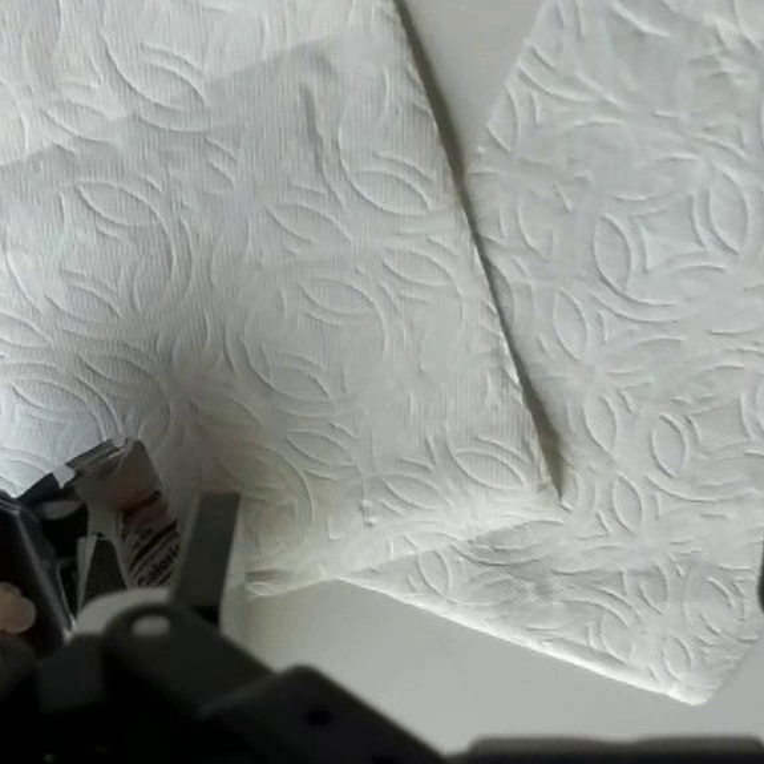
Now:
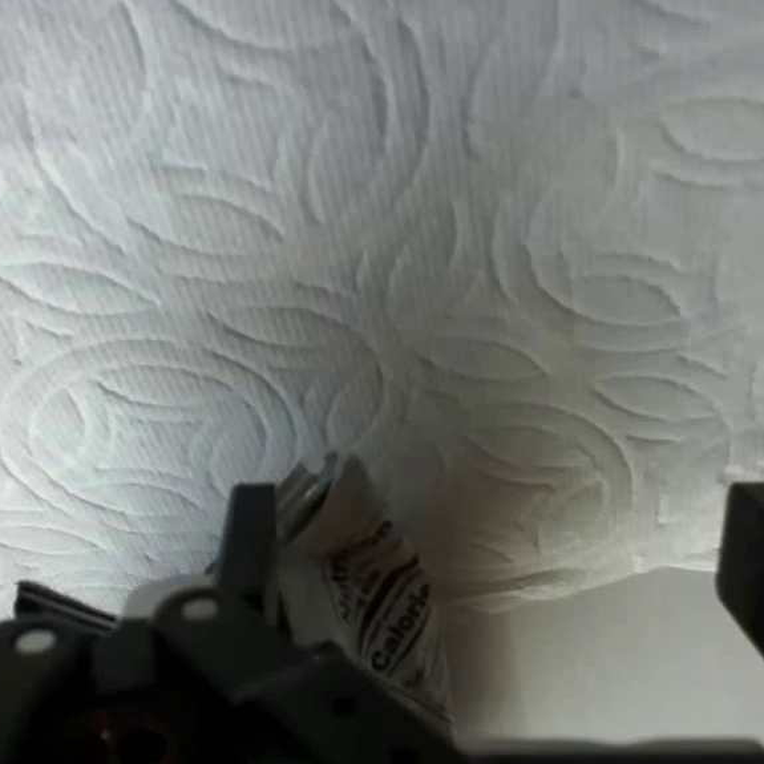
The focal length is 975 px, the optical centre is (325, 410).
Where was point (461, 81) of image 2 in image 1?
[207, 252]
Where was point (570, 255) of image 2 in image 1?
[266, 352]
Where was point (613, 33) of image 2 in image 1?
[274, 240]
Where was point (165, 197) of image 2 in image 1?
[64, 286]
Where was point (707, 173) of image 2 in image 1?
[329, 317]
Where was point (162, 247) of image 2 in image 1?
[59, 313]
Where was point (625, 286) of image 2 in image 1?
[296, 375]
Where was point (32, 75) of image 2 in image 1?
[12, 218]
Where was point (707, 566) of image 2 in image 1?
[365, 583]
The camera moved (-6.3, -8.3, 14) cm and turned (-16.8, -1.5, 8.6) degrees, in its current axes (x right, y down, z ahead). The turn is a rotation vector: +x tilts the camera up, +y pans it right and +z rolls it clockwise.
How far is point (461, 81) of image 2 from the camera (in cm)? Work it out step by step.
Same point in image 1: (207, 252)
Lens distortion: small
With the camera's turn undone = (207, 252) rotated by (16.8, 1.5, -8.6) degrees = (176, -43)
Parallax in x = 176 − 461 = -285 px
Pixels from centre = 176 − 325 = -149 px
Depth = (focal length × move right − pixels from centre × move ahead) / parallax = (975 × (-6.3) − (-149) × 14) / (-285) = (-6142.5 − (-2086)) / (-285) = -4056.5 / (-285) = 14.2 cm
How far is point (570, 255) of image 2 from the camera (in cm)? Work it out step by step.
Same point in image 1: (266, 352)
Lens distortion: small
With the camera's turn undone = (266, 352) rotated by (16.8, 1.5, -8.6) degrees = (258, 61)
Parallax in x = 258 − 570 = -312 px
Pixels from centre = 258 − 325 = -67 px
Depth = (focal length × move right − pixels from centre × move ahead) / parallax = (975 × (-6.3) − (-67) × 14) / (-312) = (-6142.5 − (-938)) / (-312) = -5204.5 / (-312) = 16.7 cm
